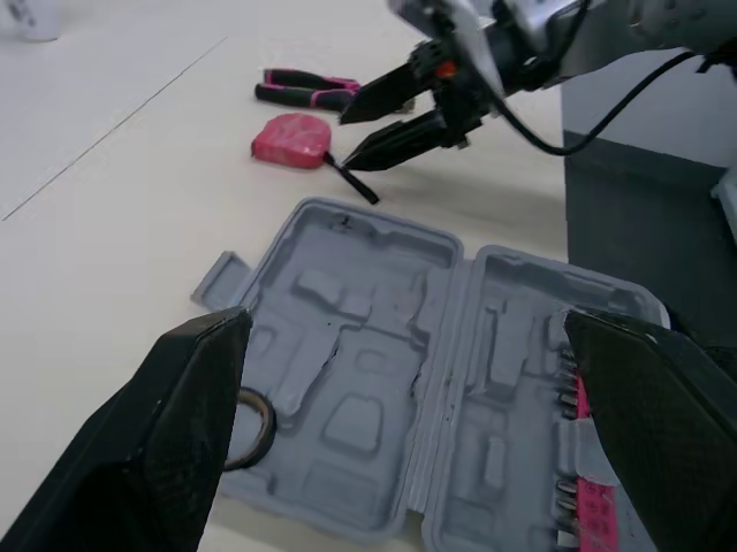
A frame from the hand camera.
The point at (x=510, y=420) sits 23.5cm from the camera.
The point at (x=404, y=274) sits 29.8cm from the camera.
The point at (x=691, y=534) sits 6.4cm from the camera.
The point at (x=92, y=152) sits 36.9cm from the camera.
The point at (x=665, y=442) sits 6.8cm from the camera.
The point at (x=174, y=409) sits 6.2cm from the camera.
The camera is separated from the point at (x=242, y=268) by 27.7cm.
